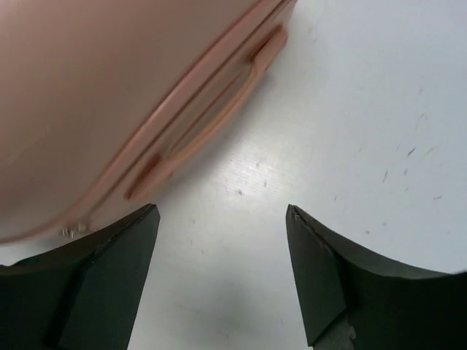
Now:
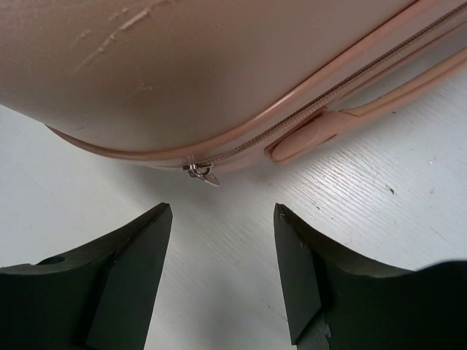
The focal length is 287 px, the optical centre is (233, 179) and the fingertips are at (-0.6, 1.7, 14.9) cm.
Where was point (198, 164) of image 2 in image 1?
[69, 226]
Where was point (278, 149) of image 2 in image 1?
[134, 193]
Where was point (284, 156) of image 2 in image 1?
[138, 198]
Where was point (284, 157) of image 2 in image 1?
[139, 199]
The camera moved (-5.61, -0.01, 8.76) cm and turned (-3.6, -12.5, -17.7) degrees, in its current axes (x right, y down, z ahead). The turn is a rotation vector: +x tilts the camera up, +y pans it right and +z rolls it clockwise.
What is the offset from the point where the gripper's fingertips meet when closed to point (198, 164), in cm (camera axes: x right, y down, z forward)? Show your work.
Match in image 1: (69, 226)
Lens distortion: small
Corrected for the turn = (69, 226) rotated by (3.6, 12.5, 17.7) degrees = (140, 166)
Disparity in x = 140 − 198 = -58 px
Pixels from centre = 140 − 233 = -93 px
Depth = (focal length × move right − pixels from centre × move ahead) ÷ disparity = (287 × (-5.61) − (-93) × 8.76) ÷ (-58) = (-1610.07 − (-814.68)) ÷ (-58) = -795.39 ÷ (-58) = 13.7 cm
Right of the camera = (x − centre x) × depth ÷ focal length = (198 − 233) × 13.7 ÷ 287 = -1.7 cm
Down from the camera = (y − centre y) × depth ÷ focal length = (164 − 179) × 13.7 ÷ 287 = -0.7 cm
From the fingertips = (right, down, depth) − fingertips = (-1.7, -0.7, 13.7) − (-0.6, 1.7, 14.9) = (-1.1, -2.4, -1.2) cm
If I closed now, would that point be between the fingertips? no
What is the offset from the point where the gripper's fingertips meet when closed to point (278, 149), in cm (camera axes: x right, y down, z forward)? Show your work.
Match in image 1: (134, 193)
Lens distortion: small
Corrected for the turn = (134, 193) rotated by (3.6, 12.5, 17.7) degrees = (202, 155)
Disparity in x = 202 − 278 = -76 px
Pixels from centre = 202 − 233 = -31 px
Depth = (focal length × move right − pixels from centre × move ahead) ÷ disparity = (287 × (-5.61) − (-31) × 8.76) ÷ (-76) = (-1610.07 − (-271.56)) ÷ (-76) = -1338.51 ÷ (-76) = 17.6 cm
Right of the camera = (x − centre x) × depth ÷ focal length = (278 − 233) × 17.6 ÷ 287 = 2.8 cm
Down from the camera = (y − centre y) × depth ÷ focal length = (149 − 179) × 17.6 ÷ 287 = -1.8 cm
From the fingertips = (right, down, depth) − fingertips = (2.8, -1.8, 17.6) − (-0.6, 1.7, 14.9) = (3.4, -3.5, 2.7) cm
If I closed now, would that point be between the fingertips? no
